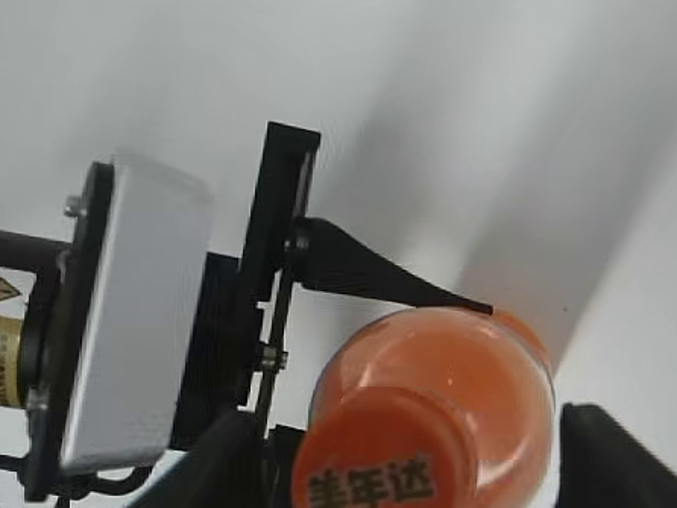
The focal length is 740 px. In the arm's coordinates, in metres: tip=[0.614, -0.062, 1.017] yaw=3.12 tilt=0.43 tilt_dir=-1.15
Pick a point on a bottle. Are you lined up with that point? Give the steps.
Bottle: pixel (424, 452)
Spot straight below the gripper: (413, 465)
Error right in the image: about 0.001 m
Error up in the image: about 0.002 m
Image right, in the arm's axes = (cos(yaw), sin(yaw)) = (cos(3.12), sin(3.12)) = (-1.000, 0.022)
Image up, in the arm's axes = (-sin(yaw), cos(yaw)) = (-0.022, -1.000)
Move = error right * image right + error up * image up = 0.001 * (-1.000, 0.022) + 0.002 * (-0.022, -1.000) = (-0.001, -0.002) m
New position = tip + move = (0.614, -0.062) + (-0.001, -0.002) = (0.613, -0.064) m
Distance to move = sqrt((-0.001)^2 + (-0.002)^2) = 0.002 m
Lined up (within 0.02 m)? 0.002 < 0.02, so yes
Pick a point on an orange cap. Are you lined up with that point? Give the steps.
Orange cap: pixel (380, 475)
Spot straight below the gripper: (413, 465)
Error right in the image: about -0.006 m
Error up in the image: about -0.002 m
Image right, in the arm's axes = (cos(yaw), sin(yaw)) = (cos(3.12), sin(3.12)) = (-1.000, 0.022)
Image up, in the arm's axes = (-sin(yaw), cos(yaw)) = (-0.022, -1.000)
Move = error right * image right + error up * image up = -0.006 * (-1.000, 0.022) + (-0.002) * (-0.022, -1.000) = (0.006, 0.002) m
New position = tip + move = (0.614, -0.062) + (0.006, 0.002) = (0.620, -0.060) m
Distance to move = sqrt(0.006^2 + 0.002^2) = 0.006 m
Lined up (within 0.02 m)? 0.006 < 0.02, so yes
